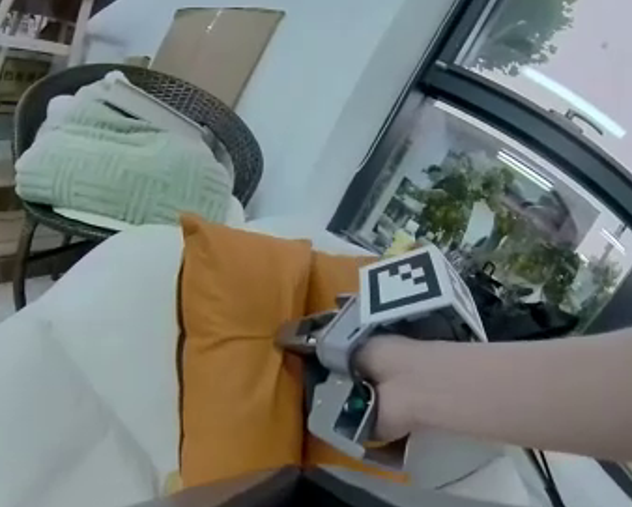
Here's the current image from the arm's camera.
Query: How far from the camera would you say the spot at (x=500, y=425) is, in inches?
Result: Approximately 4.9in
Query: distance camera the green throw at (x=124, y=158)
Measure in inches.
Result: Approximately 15.9in
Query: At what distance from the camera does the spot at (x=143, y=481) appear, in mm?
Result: Approximately 216mm
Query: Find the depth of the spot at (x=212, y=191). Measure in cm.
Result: Approximately 46.8cm
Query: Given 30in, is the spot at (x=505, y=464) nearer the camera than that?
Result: Yes
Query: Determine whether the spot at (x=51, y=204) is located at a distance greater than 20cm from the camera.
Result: Yes
